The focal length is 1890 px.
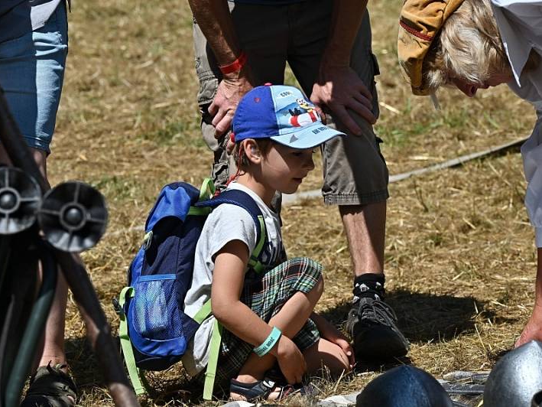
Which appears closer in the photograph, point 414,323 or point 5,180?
point 5,180

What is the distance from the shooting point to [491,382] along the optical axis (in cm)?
521

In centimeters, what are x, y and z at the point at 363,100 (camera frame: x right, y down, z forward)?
(39, -43, 791)

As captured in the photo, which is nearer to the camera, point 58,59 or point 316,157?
point 58,59

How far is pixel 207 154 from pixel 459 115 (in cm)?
207

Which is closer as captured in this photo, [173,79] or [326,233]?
[326,233]

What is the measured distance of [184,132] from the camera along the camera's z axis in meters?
15.0

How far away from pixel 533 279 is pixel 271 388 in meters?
2.93

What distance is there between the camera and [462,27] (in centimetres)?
611

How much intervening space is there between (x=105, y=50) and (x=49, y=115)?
41.3 feet

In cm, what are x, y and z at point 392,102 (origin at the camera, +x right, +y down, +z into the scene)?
(101, -84, 1569)

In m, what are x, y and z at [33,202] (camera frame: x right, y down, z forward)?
(-0.50, 0.00, 4.02)

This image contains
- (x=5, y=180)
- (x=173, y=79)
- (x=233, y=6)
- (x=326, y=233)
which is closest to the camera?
(x=5, y=180)

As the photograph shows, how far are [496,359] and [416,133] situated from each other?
23.9 ft

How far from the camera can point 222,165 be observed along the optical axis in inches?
307

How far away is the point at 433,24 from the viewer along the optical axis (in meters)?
6.16

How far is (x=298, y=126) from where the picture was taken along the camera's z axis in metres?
6.70

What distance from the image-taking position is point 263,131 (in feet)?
21.9

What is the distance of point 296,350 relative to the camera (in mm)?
6597

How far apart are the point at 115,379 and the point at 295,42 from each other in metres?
3.69

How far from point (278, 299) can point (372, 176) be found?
53.9 inches

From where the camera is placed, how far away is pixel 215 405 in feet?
21.7

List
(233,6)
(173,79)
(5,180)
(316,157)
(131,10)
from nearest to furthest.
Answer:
1. (5,180)
2. (233,6)
3. (316,157)
4. (173,79)
5. (131,10)
